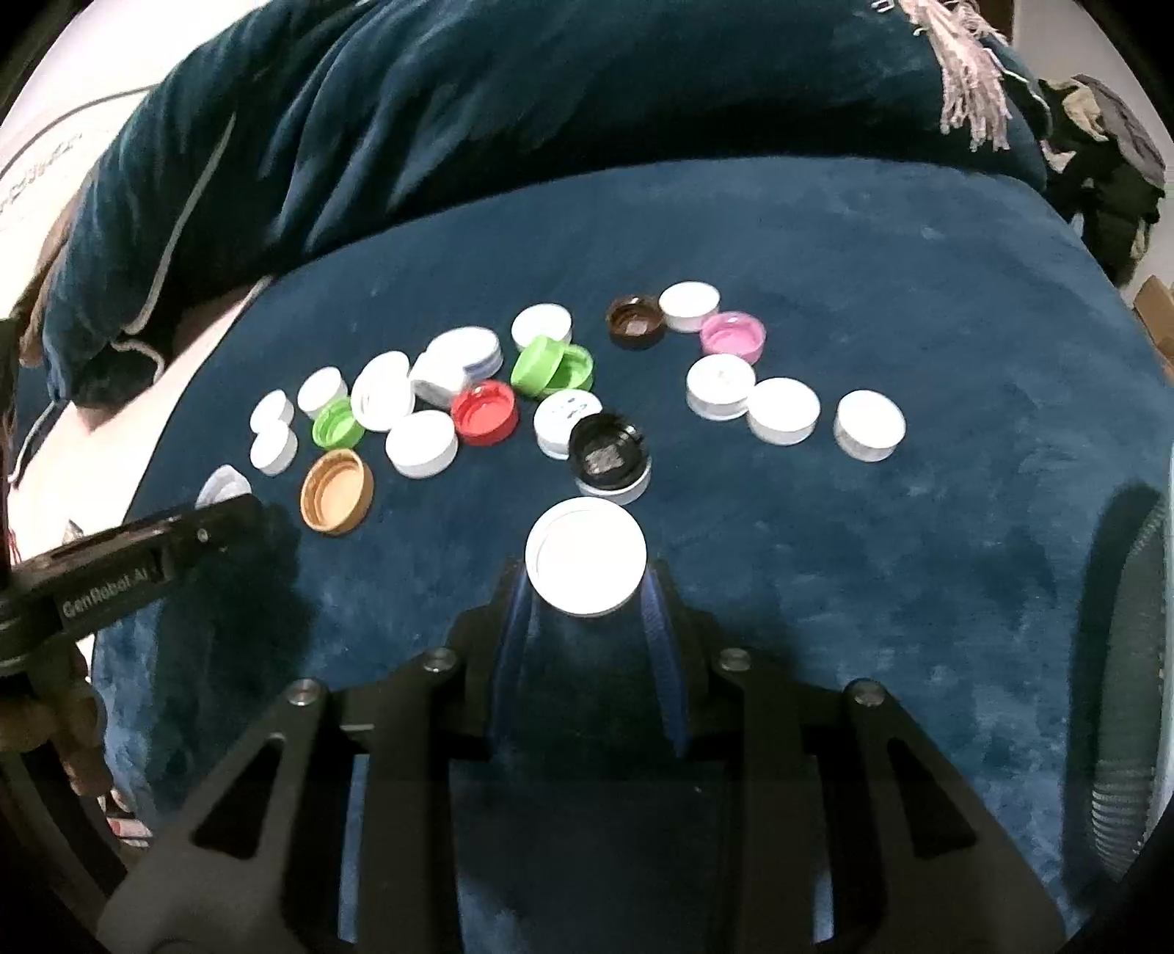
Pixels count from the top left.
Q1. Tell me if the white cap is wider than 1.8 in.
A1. No.

